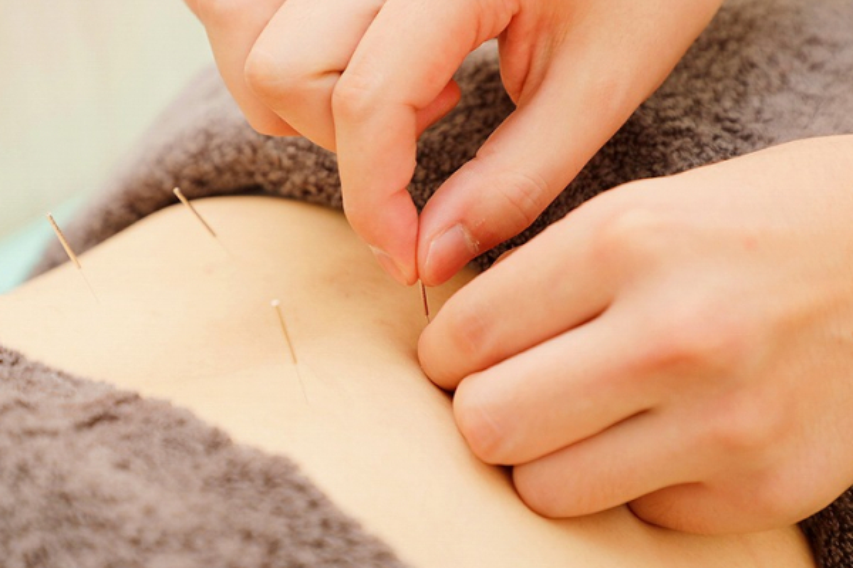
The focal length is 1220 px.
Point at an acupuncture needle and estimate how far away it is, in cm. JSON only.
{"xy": [289, 345], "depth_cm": 37.8}
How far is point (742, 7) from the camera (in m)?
0.492
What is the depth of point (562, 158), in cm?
40.5
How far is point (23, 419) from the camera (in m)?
0.336
